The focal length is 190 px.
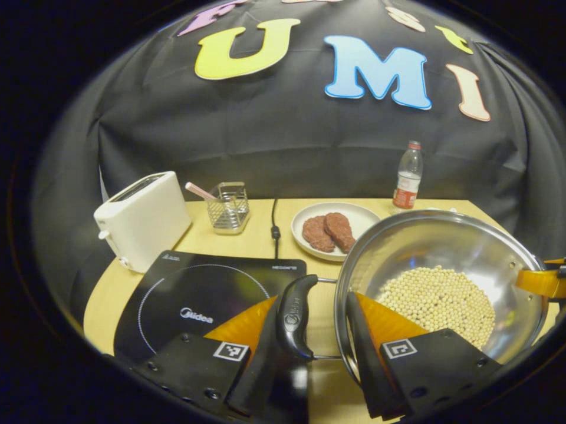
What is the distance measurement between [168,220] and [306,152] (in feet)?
1.447

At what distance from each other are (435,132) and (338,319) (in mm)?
681

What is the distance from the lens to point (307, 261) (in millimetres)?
353

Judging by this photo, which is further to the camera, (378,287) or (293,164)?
(293,164)

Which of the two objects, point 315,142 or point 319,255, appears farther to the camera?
point 315,142

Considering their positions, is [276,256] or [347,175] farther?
[347,175]

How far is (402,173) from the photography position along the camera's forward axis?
400 millimetres

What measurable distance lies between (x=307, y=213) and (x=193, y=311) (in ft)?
1.191

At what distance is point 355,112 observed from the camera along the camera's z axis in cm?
45.5

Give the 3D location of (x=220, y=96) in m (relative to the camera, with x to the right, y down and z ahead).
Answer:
(-0.201, -0.383, 0.438)

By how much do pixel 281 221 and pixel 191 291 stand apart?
1.025 feet

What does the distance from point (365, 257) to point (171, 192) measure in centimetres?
45.5

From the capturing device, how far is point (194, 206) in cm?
63.0

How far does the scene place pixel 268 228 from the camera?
470mm

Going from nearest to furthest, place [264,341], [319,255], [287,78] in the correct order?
[264,341] < [319,255] < [287,78]

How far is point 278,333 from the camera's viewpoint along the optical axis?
93mm

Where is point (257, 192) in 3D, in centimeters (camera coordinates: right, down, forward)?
(-8.5, -7.4, 62.0)

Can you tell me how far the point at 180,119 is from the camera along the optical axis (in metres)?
0.464

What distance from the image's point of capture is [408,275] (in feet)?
0.647

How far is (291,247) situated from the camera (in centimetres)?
39.5

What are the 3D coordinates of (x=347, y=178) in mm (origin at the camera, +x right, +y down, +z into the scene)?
(205, -126, 572)

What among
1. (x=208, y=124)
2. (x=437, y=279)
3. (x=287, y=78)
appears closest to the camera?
(x=437, y=279)

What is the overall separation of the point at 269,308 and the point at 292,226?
0.299 m
